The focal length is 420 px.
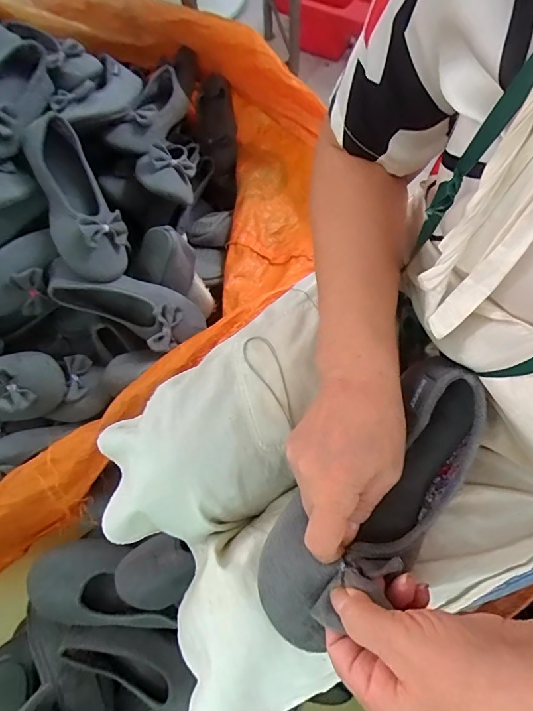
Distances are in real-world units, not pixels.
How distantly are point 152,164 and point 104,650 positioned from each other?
69.7 centimetres

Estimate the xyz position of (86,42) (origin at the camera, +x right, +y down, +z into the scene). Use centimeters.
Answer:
(-46.3, -80.5, 109.1)

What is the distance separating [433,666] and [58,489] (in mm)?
491

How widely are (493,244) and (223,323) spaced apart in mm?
384

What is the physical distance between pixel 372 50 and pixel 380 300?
15.6 cm

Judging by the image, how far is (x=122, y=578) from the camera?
0.512 metres

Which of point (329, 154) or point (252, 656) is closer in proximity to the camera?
point (252, 656)

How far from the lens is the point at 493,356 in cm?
26.7

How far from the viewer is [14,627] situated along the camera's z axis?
2.333ft

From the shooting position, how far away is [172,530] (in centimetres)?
36.3

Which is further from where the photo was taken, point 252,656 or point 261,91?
point 261,91

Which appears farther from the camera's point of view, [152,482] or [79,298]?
[79,298]

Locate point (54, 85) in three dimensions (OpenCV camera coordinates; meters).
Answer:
(-0.366, -0.466, 0.732)

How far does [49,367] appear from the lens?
0.633m

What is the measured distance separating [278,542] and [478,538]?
15.4cm

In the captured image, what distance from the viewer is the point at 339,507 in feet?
0.873

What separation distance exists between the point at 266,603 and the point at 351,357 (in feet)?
0.587

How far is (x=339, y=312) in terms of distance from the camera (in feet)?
1.036

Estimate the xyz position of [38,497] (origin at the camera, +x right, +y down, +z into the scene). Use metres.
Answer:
(-0.299, 0.186, 0.557)

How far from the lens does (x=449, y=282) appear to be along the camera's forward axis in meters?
0.258

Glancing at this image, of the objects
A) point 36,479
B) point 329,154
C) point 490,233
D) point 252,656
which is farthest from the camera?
point 36,479

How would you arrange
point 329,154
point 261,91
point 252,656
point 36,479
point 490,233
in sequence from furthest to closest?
point 261,91 → point 36,479 → point 329,154 → point 252,656 → point 490,233

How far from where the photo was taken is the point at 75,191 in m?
0.609
